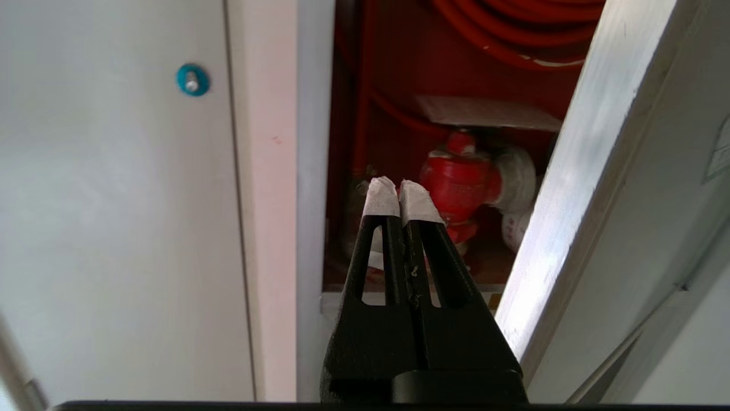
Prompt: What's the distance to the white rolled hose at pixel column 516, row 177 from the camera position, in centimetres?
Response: That's 55.9 centimetres.

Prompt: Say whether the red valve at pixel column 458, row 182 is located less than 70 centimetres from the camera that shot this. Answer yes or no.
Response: Yes.

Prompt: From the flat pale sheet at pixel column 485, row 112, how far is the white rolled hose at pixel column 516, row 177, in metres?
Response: That's roughly 0.119 metres.

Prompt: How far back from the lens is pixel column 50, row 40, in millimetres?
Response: Approximately 549 millimetres.

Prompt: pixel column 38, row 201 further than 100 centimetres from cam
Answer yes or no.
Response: No.

